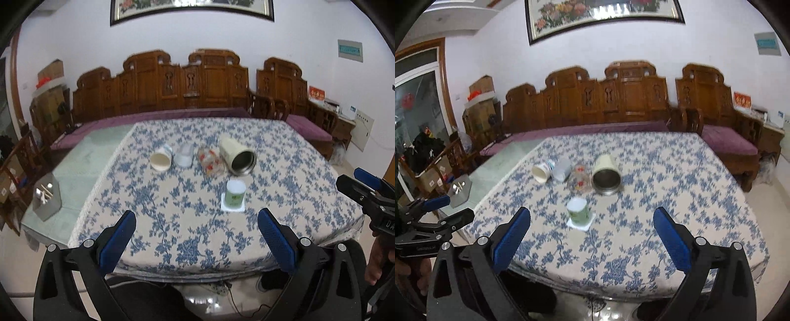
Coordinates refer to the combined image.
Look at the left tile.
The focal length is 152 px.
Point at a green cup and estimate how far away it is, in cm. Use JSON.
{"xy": [236, 194], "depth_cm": 34.0}
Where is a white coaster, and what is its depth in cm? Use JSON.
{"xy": [233, 209], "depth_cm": 37.1}
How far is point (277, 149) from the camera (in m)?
0.606
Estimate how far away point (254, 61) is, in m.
1.260
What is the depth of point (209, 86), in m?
1.376
